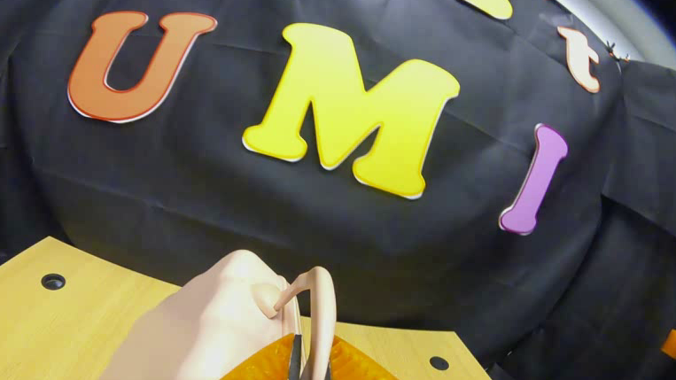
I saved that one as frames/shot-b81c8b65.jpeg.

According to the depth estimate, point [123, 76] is thirty-seven centimetres from the camera.
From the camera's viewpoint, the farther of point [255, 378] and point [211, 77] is point [211, 77].
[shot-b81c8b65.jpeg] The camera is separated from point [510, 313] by sixty-four centimetres.
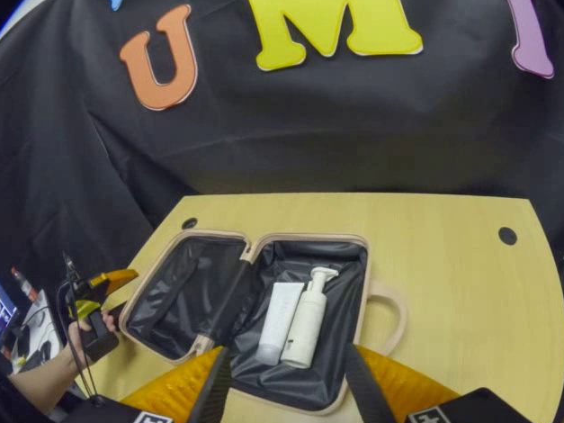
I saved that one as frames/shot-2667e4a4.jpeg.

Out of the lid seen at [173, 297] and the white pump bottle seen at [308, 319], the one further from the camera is the lid.
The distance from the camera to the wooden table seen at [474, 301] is thirty-seven centimetres.
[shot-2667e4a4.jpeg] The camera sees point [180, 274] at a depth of fifty-seven centimetres.
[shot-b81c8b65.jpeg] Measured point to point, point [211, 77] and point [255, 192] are twenty-four centimetres apart.
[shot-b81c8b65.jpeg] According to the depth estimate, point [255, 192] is forty-six centimetres from the camera.
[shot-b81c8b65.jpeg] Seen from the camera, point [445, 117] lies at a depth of fifty centimetres.
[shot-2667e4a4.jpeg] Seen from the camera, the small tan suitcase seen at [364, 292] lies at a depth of thirty-nine centimetres.
